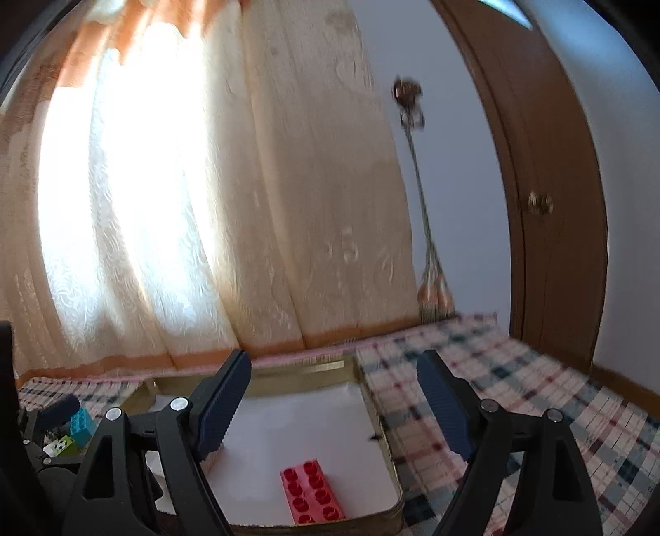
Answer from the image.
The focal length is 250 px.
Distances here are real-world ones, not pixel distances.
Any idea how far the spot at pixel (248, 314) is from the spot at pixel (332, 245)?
Around 17.2 centimeters

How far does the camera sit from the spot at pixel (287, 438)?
Around 21.6 centimeters

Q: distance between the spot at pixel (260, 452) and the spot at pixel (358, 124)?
Around 44.2 centimeters

